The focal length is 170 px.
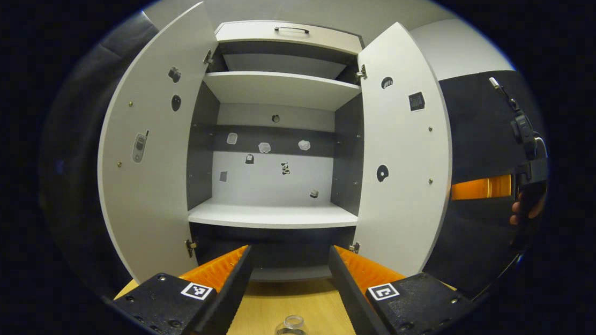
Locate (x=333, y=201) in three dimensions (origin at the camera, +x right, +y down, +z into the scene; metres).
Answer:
(0.141, 0.153, 0.664)

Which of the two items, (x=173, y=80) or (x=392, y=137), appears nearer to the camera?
(x=173, y=80)

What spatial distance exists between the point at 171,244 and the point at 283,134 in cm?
56.5

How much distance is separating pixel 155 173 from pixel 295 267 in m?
0.470

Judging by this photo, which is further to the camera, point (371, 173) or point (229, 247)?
point (229, 247)

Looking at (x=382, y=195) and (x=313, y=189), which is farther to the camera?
(x=313, y=189)

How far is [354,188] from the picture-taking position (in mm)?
500

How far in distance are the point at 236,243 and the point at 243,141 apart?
44.6cm

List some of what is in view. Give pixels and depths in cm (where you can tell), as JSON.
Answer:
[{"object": "grey cabinet", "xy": [277, 155], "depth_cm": 65.8}, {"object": "clear glass bottle", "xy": [291, 332]}]

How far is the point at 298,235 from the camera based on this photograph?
2.096 feet

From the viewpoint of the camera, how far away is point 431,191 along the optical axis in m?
0.209

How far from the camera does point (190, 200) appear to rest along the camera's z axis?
395 millimetres

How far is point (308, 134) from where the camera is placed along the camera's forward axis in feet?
2.236

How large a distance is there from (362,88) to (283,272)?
2.173 ft

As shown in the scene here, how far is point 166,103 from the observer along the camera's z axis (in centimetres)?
22.3

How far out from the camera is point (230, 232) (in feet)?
1.933

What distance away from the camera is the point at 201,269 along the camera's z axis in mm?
84

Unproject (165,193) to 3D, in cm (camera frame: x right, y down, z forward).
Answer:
(-25.2, 5.4, 25.1)
